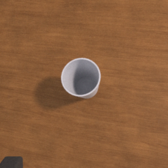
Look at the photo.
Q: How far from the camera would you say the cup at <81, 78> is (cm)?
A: 50.8 centimeters
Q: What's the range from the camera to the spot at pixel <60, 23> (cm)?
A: 56.5 centimeters
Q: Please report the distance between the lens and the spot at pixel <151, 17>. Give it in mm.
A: 527 millimeters
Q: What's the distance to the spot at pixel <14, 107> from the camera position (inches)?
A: 20.6 inches
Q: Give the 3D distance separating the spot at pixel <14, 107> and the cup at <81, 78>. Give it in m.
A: 0.201 meters
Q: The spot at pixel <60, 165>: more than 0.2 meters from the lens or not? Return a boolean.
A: true
